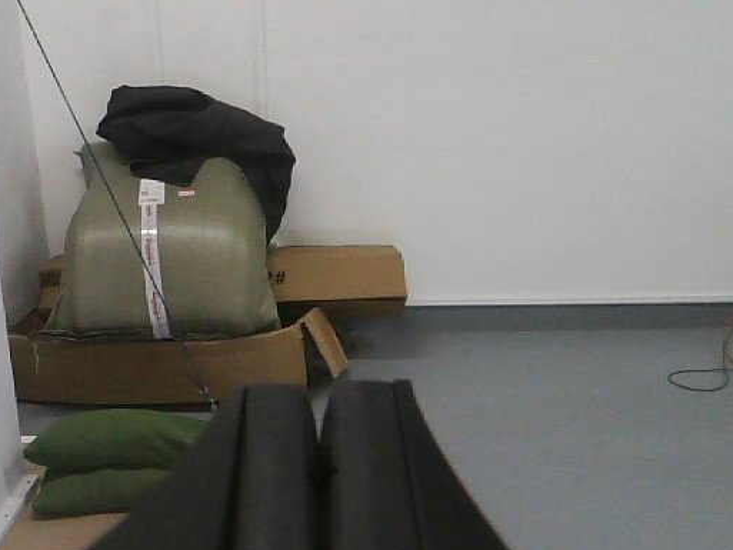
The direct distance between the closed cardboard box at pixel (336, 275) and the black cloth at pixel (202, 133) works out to sixty-one centimetres.
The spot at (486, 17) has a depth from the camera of two hundred thirty-two centimetres.
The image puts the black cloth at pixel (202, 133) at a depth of two hundred eleven centimetres.
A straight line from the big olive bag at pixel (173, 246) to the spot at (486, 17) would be one hundred twenty-six centimetres long.
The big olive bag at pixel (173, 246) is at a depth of one hundred ninety-five centimetres.
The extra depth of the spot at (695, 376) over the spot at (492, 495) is sixty-four centimetres.
